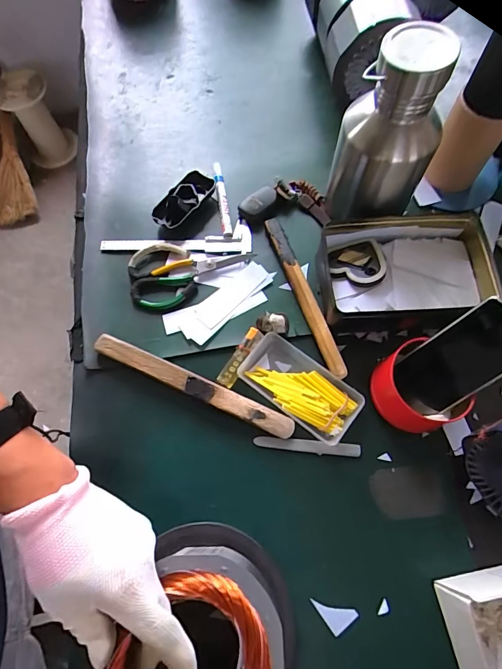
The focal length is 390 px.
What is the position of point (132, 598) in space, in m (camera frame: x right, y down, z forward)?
(-0.081, 0.181, 0.270)

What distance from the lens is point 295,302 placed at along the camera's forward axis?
1.863 feet

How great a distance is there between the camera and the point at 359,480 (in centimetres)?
48.4

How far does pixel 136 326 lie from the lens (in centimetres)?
55.6

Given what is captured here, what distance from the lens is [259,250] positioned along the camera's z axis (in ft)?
1.960

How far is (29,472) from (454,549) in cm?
45.1

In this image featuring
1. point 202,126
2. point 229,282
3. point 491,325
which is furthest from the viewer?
point 491,325

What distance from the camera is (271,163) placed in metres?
0.685

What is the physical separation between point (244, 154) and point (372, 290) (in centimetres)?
35.3

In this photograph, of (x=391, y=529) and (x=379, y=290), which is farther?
(x=379, y=290)

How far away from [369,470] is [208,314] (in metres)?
0.294

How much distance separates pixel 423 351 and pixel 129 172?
796 mm

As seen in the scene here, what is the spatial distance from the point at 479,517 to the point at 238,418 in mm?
310

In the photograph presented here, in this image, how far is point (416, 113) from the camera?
17.93 inches

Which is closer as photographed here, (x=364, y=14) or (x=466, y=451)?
(x=466, y=451)

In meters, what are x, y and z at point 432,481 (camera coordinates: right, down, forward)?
(0.221, 0.180, 0.481)

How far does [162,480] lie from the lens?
19.44 inches

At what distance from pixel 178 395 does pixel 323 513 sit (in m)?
0.228

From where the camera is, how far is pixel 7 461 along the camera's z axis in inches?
10.89

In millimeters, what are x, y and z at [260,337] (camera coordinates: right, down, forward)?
(13, 4, 538)

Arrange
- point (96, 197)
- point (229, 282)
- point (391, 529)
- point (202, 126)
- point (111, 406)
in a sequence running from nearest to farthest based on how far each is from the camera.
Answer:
point (391, 529), point (111, 406), point (229, 282), point (96, 197), point (202, 126)

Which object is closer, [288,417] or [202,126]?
[288,417]

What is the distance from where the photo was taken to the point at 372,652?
1.362 ft
